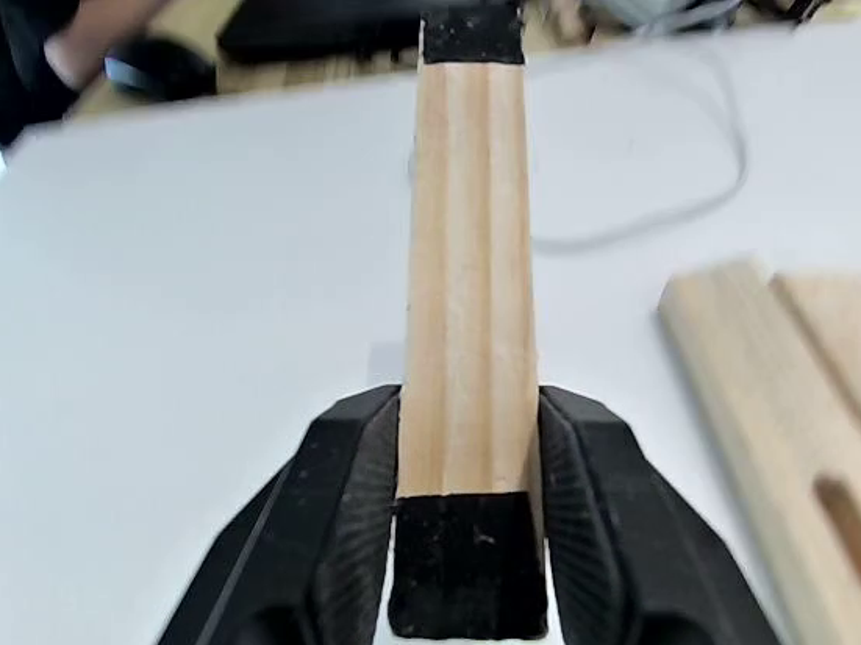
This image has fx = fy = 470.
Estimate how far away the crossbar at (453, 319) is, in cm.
10.2
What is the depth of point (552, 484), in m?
0.08
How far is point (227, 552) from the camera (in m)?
0.06
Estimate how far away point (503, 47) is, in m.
0.13
